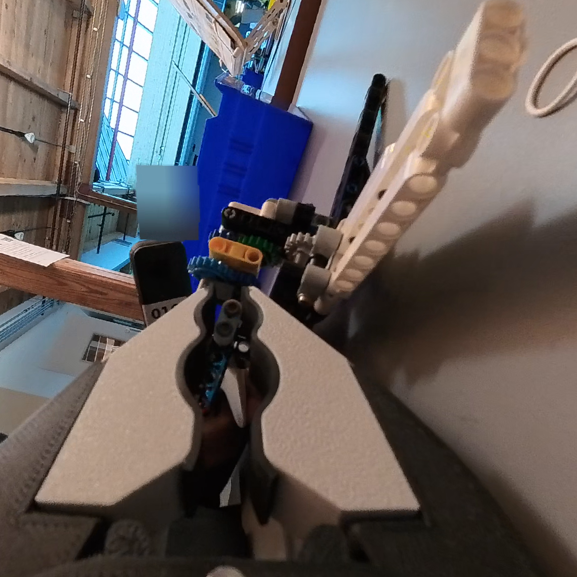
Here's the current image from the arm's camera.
range to the spot at pixel x=513, y=490:
0.082 metres
range to the spot at pixel x=314, y=522:
0.066 metres
range to the spot at pixel x=318, y=508:
0.064 metres
range to the spot at pixel x=502, y=148:
0.121 metres
range to the spot at pixel x=534, y=368:
0.088 metres
range to the spot at pixel x=85, y=405:
0.075 metres
depth to the spot at pixel x=204, y=338:
0.102 metres
